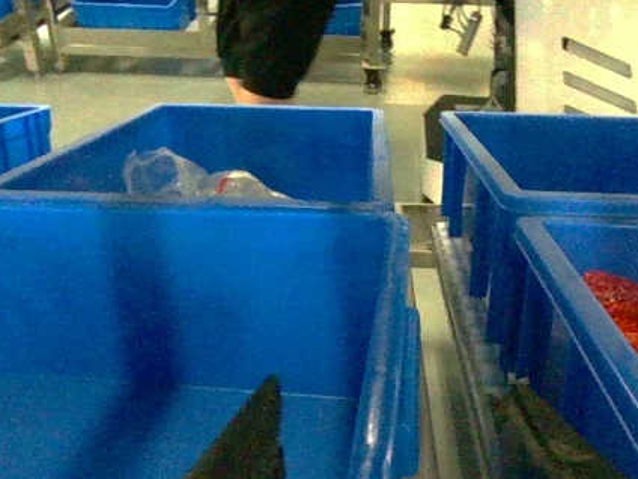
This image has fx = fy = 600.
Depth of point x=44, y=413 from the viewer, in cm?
48
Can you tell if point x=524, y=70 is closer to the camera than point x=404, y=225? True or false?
False.
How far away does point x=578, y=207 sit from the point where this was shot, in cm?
47
